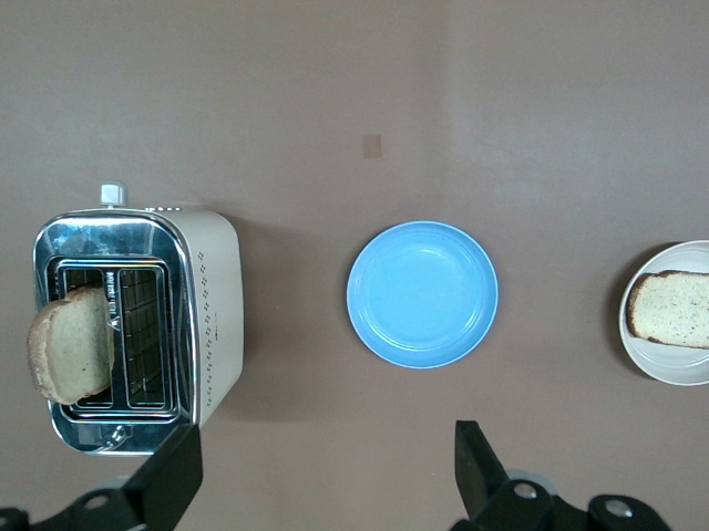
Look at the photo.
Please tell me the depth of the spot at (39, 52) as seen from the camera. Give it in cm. Depth: 54.4 centimetres.
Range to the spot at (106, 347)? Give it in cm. Estimated at 42.9 centimetres.
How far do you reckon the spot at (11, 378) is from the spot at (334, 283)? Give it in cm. Around 48.5 centimetres.
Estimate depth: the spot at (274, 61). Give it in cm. Approximately 54.3 centimetres.
